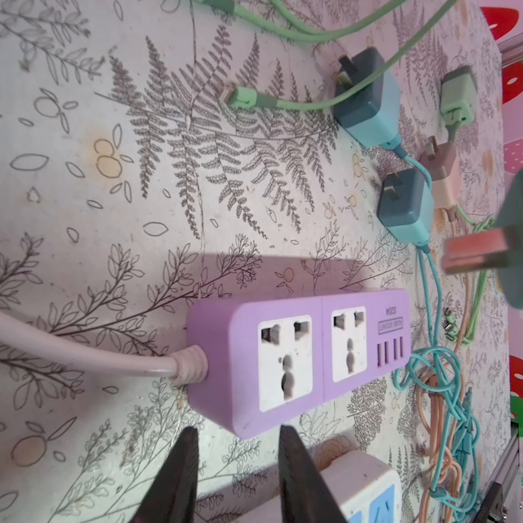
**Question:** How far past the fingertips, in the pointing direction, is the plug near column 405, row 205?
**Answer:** 6.4 inches.

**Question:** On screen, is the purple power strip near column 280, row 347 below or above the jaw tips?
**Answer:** Above.

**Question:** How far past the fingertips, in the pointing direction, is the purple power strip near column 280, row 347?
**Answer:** 1.4 inches.

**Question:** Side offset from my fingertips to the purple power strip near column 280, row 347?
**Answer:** 0.7 inches to the right.

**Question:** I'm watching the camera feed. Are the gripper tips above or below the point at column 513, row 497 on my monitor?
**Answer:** Above.

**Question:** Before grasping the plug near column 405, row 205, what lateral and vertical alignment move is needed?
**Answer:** 5.1 inches to the right and 1.2 inches up.

